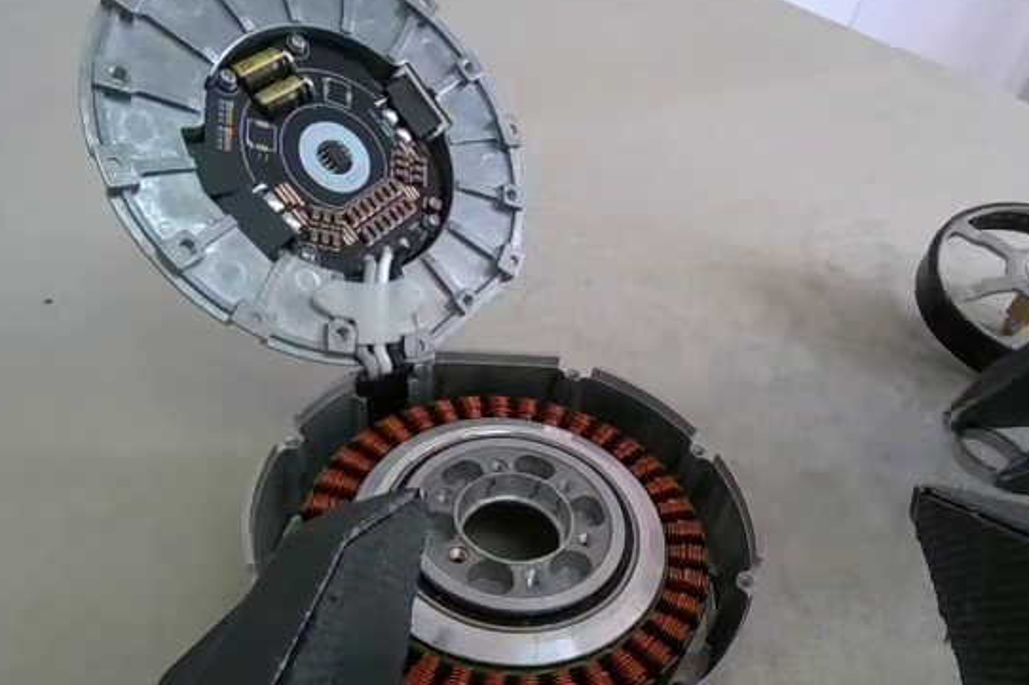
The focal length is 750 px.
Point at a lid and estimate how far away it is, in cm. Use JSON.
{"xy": [306, 148], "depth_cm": 12.4}
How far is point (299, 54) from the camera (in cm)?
12.3
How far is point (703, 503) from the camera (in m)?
0.140
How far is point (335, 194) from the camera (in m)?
0.127
